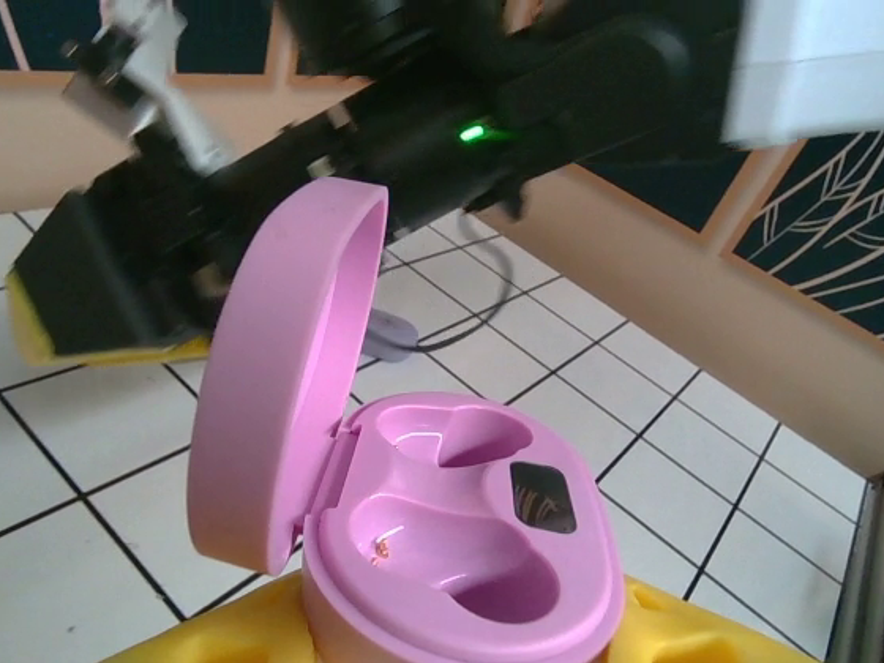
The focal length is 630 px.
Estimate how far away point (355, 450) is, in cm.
8.9
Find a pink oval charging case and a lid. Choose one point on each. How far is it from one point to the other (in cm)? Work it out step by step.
Pink oval charging case: at (463, 576), depth ≈ 7.8 cm
Lid: at (288, 340), depth ≈ 6.5 cm
Difference in the image plane ≈ 3.4 cm
Depth difference = 7.8 − 6.5 = 1.3 cm
Distance = √(difference in the image plane² + depth difference²) = √(3.4² + 1.3²) = 3.6 cm
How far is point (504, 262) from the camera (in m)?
0.757
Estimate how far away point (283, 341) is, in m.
0.065
